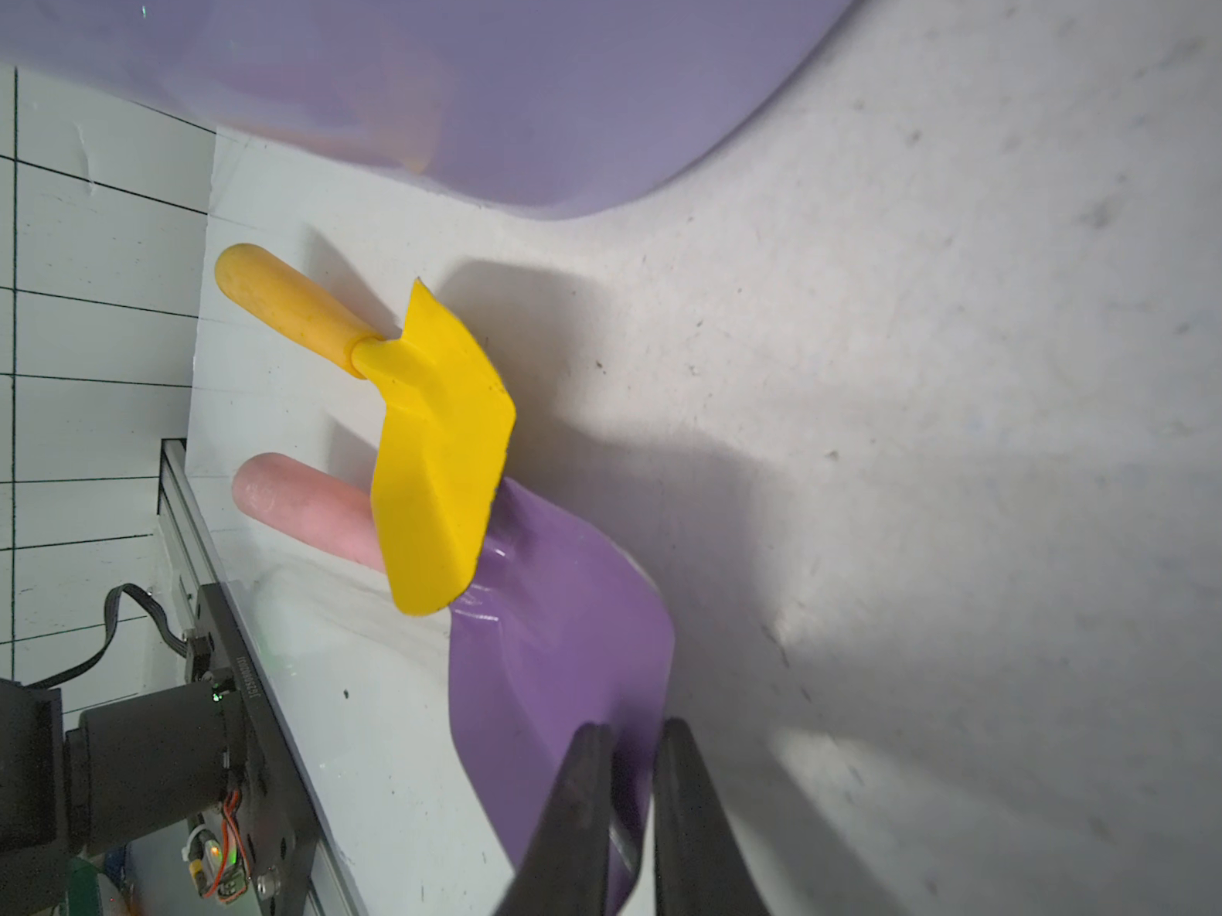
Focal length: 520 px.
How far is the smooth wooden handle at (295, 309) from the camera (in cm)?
18.8
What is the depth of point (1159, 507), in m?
0.061
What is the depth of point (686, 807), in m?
0.071
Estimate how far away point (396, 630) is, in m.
0.187
